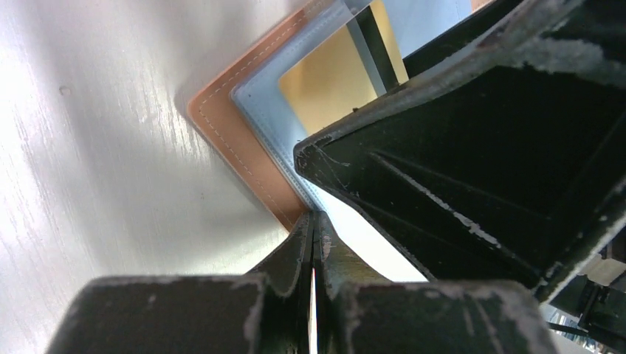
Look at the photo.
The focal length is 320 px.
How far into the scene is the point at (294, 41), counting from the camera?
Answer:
The point at (294, 41) sits about 0.118 m away.
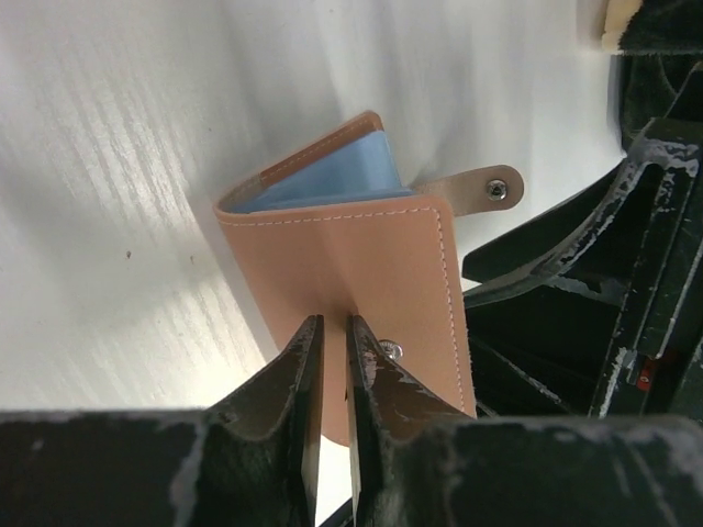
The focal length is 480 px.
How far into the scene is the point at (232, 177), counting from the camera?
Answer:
The point at (232, 177) sits about 0.162 m away.
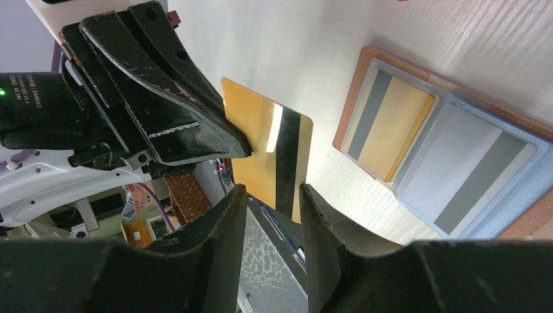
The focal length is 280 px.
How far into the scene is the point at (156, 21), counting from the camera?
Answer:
The point at (156, 21) sits about 0.182 m away.
